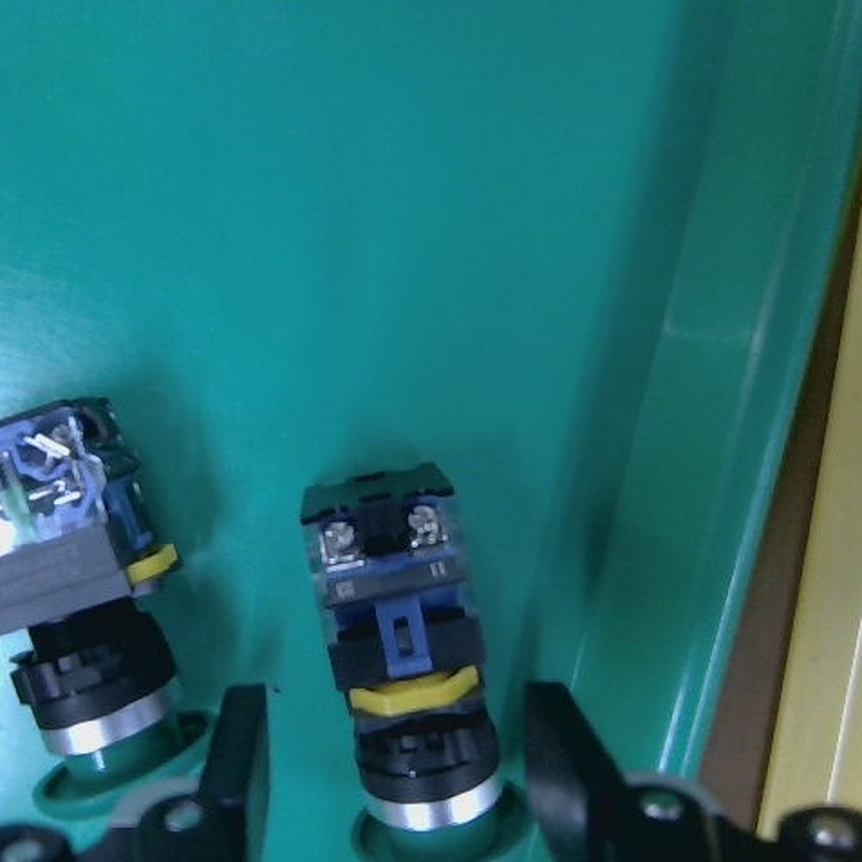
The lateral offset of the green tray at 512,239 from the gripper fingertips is 27 millimetres to the right.
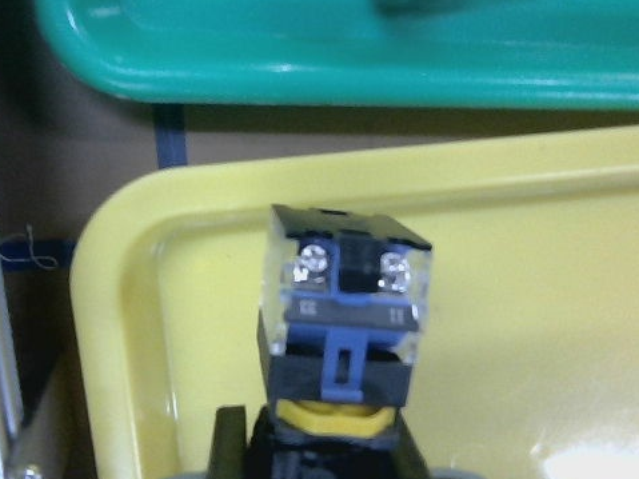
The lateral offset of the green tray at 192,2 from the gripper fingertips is 34 millimetres to the left.
